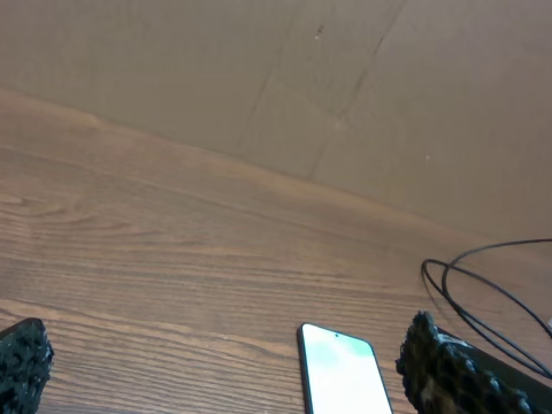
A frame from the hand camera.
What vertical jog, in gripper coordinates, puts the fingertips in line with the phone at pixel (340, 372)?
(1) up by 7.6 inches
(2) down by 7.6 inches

2

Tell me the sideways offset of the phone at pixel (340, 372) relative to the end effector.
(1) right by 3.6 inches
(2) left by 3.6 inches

1

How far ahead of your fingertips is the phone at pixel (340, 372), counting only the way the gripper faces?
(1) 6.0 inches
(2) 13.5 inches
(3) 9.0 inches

1

